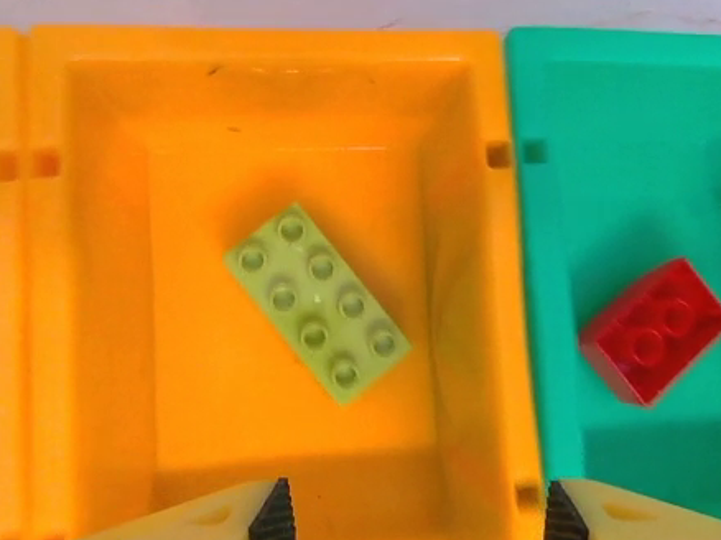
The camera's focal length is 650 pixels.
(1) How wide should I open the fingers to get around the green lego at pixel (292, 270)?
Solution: 2.9 cm.
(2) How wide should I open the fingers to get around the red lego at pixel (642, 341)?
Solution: 3.4 cm.
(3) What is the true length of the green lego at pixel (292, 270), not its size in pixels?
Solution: 6.3 cm.
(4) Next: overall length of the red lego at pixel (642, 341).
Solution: 5.0 cm.
